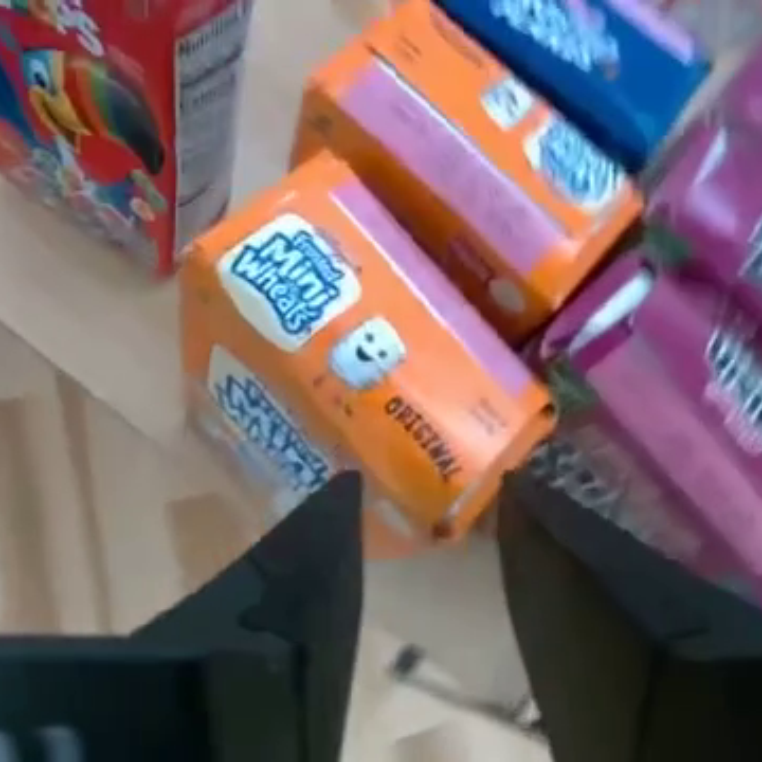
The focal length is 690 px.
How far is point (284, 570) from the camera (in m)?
0.071
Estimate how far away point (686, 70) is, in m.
0.167
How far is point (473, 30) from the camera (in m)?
0.161
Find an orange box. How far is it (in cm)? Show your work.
Position in the image: (504, 191)
Opposite edges: (333, 58), (586, 275)
Size in pixels = sqrt((586 - 333)**2 + (275 - 58)**2) = 333 px
Physical size ~ 7.1 cm
Depth = focal length * physical size / size in pixels = 690 * 7.1 / 333 = 14.7 cm
